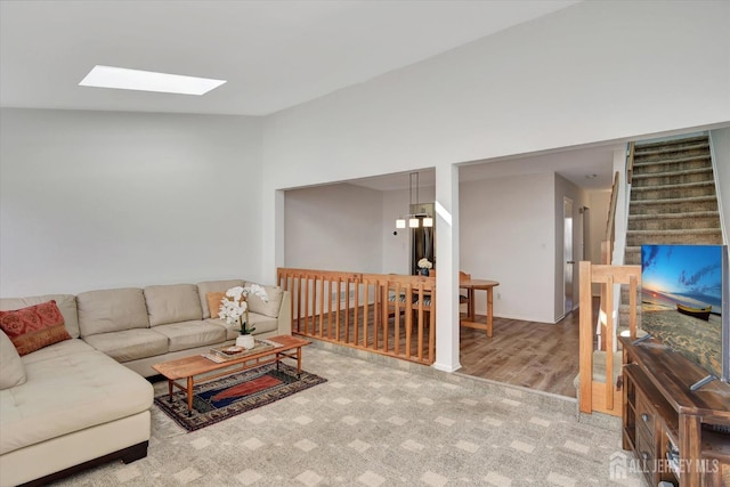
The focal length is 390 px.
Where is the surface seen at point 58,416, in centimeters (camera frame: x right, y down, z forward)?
(-171, 97, 215)

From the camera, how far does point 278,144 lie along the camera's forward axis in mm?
5629

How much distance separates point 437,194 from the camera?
392cm

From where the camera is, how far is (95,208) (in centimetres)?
438

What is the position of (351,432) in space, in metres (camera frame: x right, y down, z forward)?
(-0.09, 1.37, 2.78)

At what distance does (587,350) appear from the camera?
2926 millimetres

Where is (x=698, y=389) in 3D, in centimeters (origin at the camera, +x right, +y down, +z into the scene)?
(140, 61, 162)

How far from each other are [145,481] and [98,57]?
10.1ft

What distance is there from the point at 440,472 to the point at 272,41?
11.2ft

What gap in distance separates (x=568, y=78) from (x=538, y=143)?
1.77 ft

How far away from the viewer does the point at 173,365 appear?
10.3 ft

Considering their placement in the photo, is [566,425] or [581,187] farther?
[581,187]

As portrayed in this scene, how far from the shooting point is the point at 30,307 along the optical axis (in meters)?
3.49

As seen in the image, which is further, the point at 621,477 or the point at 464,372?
the point at 464,372

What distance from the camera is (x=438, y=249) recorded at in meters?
3.93

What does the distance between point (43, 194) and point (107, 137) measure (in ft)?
3.00

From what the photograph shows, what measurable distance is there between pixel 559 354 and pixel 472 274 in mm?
2747

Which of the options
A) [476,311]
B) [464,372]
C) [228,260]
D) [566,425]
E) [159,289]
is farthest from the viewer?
[476,311]

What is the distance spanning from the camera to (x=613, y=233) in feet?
13.3

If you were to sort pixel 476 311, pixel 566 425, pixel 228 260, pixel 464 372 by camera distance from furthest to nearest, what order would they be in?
1. pixel 476 311
2. pixel 228 260
3. pixel 464 372
4. pixel 566 425

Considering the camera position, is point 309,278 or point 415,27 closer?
point 415,27

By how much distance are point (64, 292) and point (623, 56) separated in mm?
5686

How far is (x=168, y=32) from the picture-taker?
284 cm
